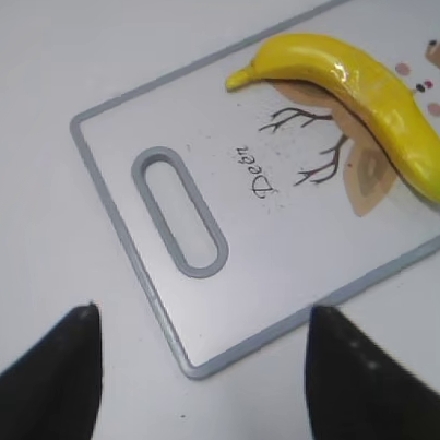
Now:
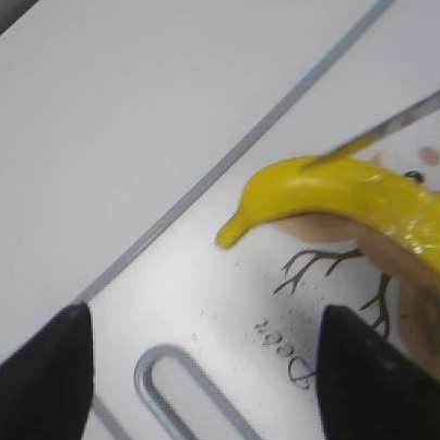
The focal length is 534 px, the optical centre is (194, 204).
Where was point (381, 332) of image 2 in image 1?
[330, 171]
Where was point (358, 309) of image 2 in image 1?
[318, 153]
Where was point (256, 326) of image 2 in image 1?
[237, 149]
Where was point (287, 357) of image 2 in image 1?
[254, 174]
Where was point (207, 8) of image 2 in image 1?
out of view
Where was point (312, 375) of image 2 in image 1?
[270, 189]
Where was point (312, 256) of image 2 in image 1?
[295, 112]
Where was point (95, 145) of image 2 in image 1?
[155, 7]
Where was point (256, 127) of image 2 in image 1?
[279, 22]
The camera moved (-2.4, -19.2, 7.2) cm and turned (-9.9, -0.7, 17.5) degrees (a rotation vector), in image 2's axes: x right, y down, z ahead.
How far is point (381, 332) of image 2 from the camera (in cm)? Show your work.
Same point in image 1: (330, 171)
Lens distortion: small
Corrected for the turn = (330, 171) rotated by (9.9, 0.7, -17.5) degrees = (310, 35)
Disparity in y = 35 − 332 = -297 px
Pixels from centre = 35 − 204 = -169 px
Depth = (focal length × move down − pixels from centre × move ahead) / disparity = (534 × (-19.2) − (-169) × 7.2) / (-297) = (-10252.8 − (-1216.8)) / (-297) = -9036 / (-297) = 30.4 cm
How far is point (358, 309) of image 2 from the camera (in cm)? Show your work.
Same point in image 1: (318, 153)
Lens distortion: small
Corrected for the turn = (318, 153) rotated by (9.9, 0.7, -17.5) degrees = (293, 20)
Disparity in y = 20 − 309 = -289 px
Pixels from centre = 20 − 204 = -184 px
Depth = (focal length × move down − pixels from centre × move ahead) / disparity = (534 × (-19.2) − (-184) × 7.2) / (-289) = (-10252.8 − (-1324.8)) / (-289) = -8928 / (-289) = 30.9 cm
